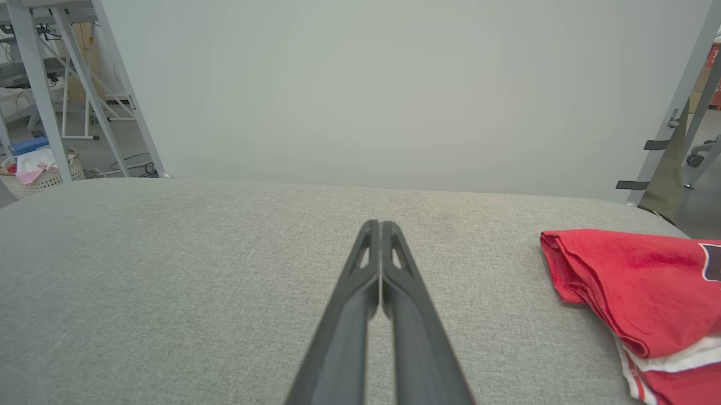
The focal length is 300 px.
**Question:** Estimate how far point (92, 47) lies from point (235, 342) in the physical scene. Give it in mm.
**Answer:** approx 3245 millimeters

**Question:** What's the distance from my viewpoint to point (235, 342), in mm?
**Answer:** 248 millimeters.

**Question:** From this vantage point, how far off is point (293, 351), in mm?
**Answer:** Approximately 239 millimeters.

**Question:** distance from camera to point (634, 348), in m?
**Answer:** It's 0.202 meters away.

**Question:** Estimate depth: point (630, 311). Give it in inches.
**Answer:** Estimated at 9.0 inches.

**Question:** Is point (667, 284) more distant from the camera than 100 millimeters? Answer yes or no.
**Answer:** Yes.

